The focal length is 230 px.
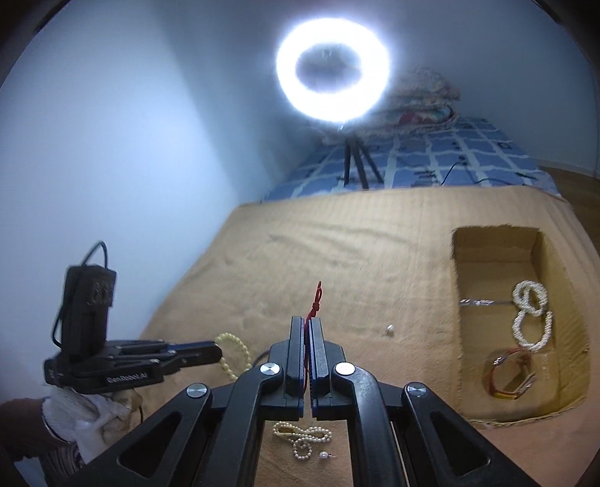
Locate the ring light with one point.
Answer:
(333, 65)

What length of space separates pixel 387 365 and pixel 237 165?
740mm

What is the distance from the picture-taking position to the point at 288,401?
0.06 meters

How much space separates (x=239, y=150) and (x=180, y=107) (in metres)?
0.27

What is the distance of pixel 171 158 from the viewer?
550 mm

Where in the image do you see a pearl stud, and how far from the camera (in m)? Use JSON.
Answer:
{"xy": [324, 455], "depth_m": 0.170}

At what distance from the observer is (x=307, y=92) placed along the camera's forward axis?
0.51 metres

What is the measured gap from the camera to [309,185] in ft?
2.56

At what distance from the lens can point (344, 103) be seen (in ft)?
1.64

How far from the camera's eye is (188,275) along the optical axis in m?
0.57

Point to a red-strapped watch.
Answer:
(509,372)

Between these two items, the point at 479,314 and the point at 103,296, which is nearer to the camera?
the point at 103,296

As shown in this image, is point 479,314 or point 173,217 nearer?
point 479,314

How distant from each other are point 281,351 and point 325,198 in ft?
1.85

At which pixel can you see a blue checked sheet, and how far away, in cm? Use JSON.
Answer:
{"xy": [431, 164], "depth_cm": 63.7}

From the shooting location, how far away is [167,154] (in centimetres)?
53.9

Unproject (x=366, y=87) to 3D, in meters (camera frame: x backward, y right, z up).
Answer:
(-0.454, 0.158, 0.378)

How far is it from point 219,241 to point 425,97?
101.6 centimetres

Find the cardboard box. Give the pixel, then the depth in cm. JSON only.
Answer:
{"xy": [456, 301], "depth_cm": 20.5}

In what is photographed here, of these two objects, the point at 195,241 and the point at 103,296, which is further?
the point at 195,241

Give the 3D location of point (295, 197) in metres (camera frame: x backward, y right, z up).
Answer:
(-0.701, -0.014, 0.139)

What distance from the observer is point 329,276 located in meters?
0.40

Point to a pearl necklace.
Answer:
(531, 316)
